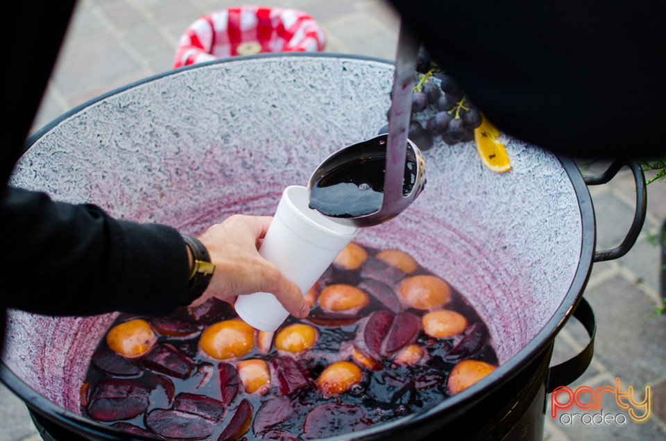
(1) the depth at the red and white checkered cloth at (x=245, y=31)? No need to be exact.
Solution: 122 centimeters
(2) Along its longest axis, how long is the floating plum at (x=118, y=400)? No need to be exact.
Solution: 6 centimeters
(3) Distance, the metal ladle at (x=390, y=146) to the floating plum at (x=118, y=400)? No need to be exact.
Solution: 39 centimeters
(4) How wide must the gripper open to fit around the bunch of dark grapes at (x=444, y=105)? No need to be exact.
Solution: 11 centimeters
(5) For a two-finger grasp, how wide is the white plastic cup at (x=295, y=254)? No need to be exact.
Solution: 7 centimeters
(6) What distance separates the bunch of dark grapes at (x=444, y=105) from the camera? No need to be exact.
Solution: 88 centimeters
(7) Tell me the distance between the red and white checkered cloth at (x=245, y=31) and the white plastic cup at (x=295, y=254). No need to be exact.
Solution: 59 centimeters
